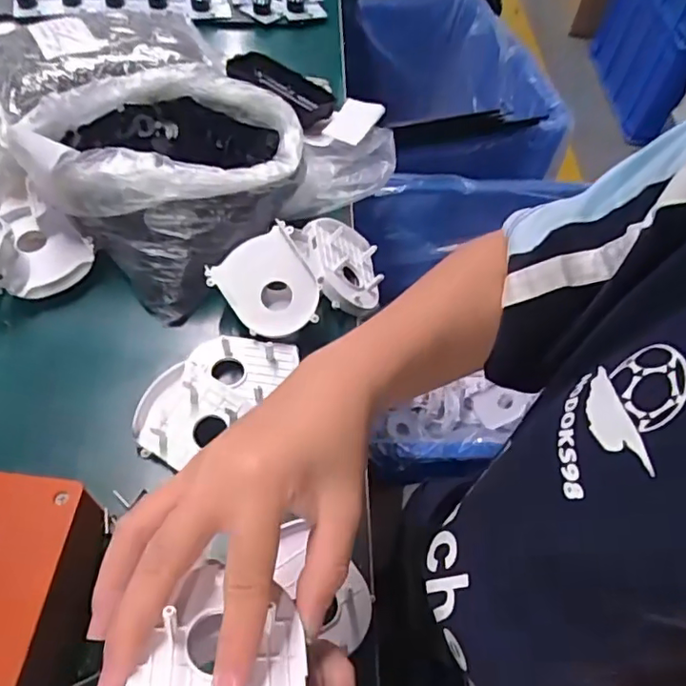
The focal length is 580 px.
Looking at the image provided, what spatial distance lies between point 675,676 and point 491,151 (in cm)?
77.6

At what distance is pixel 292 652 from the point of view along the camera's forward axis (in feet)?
0.684

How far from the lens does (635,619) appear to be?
0.197 meters

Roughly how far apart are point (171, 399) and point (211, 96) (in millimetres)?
267

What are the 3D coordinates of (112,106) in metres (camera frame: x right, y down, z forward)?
(-0.190, -0.191, 0.491)

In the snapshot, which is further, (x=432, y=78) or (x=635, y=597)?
(x=432, y=78)

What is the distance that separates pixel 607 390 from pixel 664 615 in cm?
9.0

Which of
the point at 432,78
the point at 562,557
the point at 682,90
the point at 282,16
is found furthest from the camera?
the point at 682,90

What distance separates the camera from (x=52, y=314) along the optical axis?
446 mm

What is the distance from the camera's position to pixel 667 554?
0.199 metres

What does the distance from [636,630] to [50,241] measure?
1.512ft

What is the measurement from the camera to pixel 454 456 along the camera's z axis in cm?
57.9

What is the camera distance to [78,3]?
67.3cm

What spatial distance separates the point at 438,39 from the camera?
3.556 feet

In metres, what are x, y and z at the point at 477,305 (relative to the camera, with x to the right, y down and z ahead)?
(0.080, -0.020, 0.351)

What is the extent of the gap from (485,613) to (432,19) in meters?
1.019

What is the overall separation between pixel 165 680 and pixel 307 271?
30.4cm

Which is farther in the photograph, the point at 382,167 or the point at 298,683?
the point at 382,167

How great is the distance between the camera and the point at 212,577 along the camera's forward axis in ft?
0.737

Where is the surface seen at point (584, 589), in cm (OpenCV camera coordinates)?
(9.3, 9.6, 21.7)

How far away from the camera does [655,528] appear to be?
20.7 cm

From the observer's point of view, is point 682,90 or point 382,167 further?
point 682,90

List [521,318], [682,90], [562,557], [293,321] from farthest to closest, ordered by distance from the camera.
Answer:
1. [682,90]
2. [293,321]
3. [521,318]
4. [562,557]
